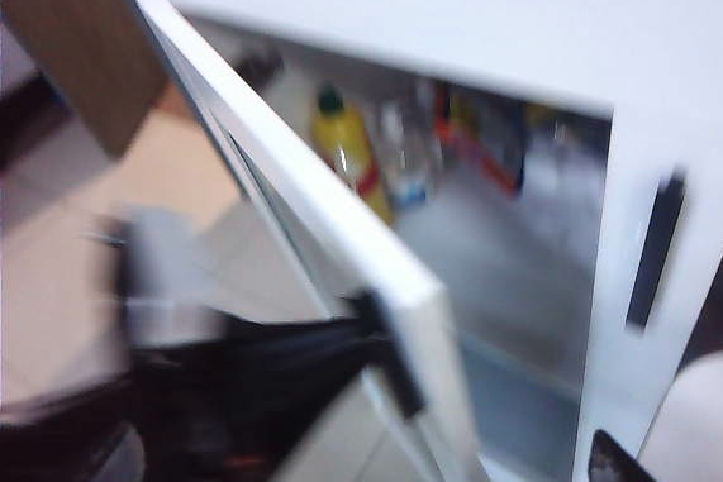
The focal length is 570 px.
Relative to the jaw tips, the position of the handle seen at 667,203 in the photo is higher.
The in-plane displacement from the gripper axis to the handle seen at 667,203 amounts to 13.3 cm to the right and 6.4 cm down.
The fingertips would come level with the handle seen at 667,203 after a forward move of 19.2 cm.
